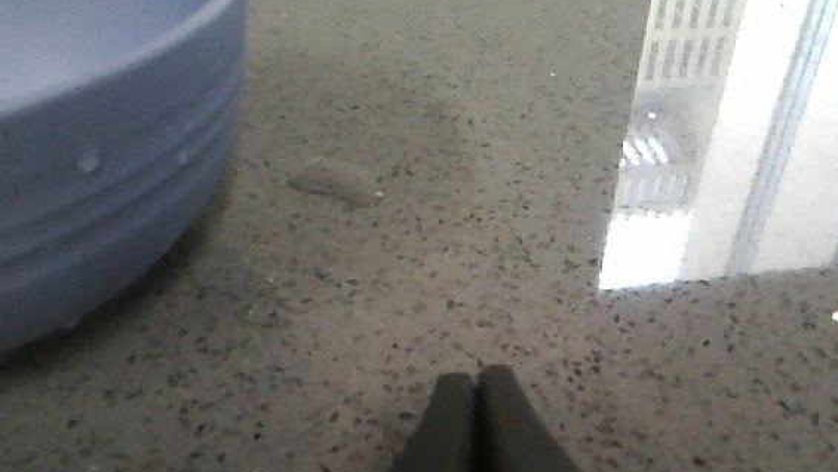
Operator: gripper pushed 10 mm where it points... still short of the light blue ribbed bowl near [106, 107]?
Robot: Yep
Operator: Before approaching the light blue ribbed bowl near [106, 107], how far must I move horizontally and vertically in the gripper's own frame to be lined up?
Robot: Left 6.6 cm, up 4.5 cm
